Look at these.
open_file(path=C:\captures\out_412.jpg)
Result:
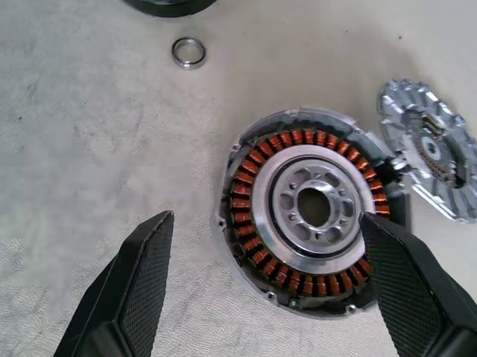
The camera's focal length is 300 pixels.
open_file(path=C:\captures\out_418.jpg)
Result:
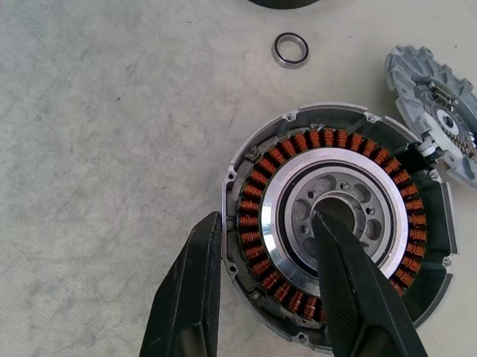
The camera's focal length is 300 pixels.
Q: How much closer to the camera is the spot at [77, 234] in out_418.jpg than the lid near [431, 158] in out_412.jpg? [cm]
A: 4.4
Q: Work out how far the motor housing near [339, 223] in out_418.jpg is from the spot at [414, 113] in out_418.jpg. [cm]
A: 7.5
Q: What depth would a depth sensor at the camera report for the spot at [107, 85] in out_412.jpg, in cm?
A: 15.4
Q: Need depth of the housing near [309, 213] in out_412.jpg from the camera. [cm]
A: 14.8
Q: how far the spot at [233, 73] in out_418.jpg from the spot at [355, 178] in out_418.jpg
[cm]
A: 8.3
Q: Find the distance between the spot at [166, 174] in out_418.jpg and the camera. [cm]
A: 13.7
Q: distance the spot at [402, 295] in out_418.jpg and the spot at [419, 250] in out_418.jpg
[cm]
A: 1.8
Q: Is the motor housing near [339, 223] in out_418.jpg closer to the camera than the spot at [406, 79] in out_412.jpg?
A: Yes
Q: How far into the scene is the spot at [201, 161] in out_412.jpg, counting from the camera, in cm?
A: 15.2
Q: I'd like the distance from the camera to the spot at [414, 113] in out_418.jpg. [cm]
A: 12.9
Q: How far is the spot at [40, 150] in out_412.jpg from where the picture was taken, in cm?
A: 13.7
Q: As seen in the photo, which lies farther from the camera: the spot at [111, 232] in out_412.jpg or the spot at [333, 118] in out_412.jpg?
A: spot at [333, 118] in out_412.jpg
